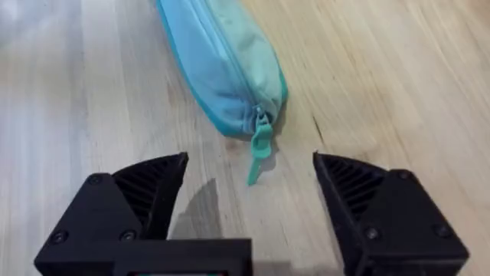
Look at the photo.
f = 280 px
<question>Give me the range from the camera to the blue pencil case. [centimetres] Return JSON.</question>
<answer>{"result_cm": 20.1}</answer>
